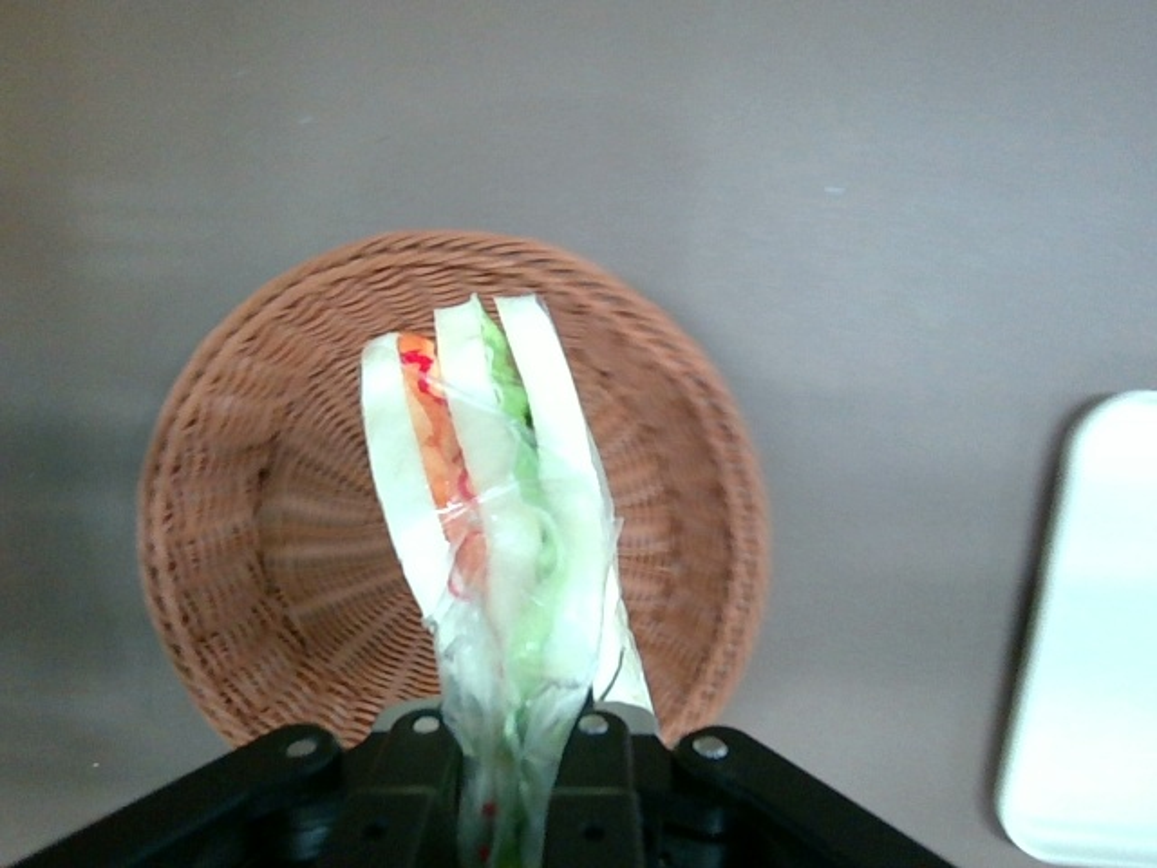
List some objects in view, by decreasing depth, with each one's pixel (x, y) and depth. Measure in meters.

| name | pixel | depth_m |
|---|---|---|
| white rectangular object | [1078, 787] | 0.392 |
| brown wicker basket | [275, 588] | 0.372 |

